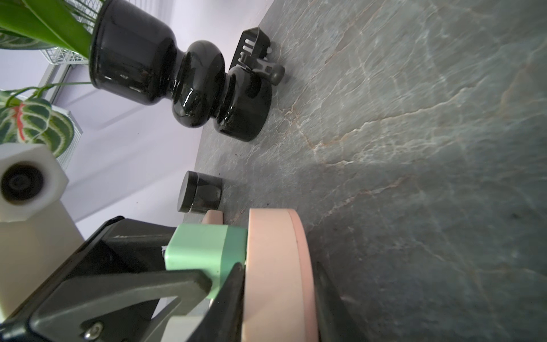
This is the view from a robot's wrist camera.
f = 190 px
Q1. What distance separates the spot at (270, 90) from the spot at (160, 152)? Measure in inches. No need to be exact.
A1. 20 in.

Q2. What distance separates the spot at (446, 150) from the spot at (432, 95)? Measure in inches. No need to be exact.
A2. 1 in.

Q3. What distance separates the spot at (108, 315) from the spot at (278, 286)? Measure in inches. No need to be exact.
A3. 4 in.

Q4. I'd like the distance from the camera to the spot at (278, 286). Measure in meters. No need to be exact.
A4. 0.07 m.

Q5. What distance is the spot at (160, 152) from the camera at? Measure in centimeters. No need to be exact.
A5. 61 cm.

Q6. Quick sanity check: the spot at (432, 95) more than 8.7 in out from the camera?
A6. No.

